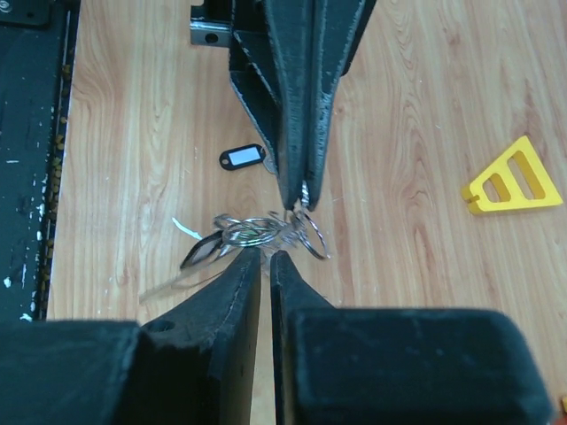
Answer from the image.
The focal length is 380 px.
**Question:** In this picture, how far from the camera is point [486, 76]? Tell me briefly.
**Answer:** Estimated at 51.6 centimetres.

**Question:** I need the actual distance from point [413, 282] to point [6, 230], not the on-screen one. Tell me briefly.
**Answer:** That's roughly 38.3 centimetres.

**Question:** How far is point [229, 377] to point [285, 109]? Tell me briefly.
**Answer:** Around 9.3 centimetres, point to point.

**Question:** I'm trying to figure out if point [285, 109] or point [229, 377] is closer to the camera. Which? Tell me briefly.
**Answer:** The nearer one is point [229, 377].

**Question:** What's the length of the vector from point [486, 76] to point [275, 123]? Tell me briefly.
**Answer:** It's about 47.7 centimetres.

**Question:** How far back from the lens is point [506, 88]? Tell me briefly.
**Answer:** 51.9 centimetres.

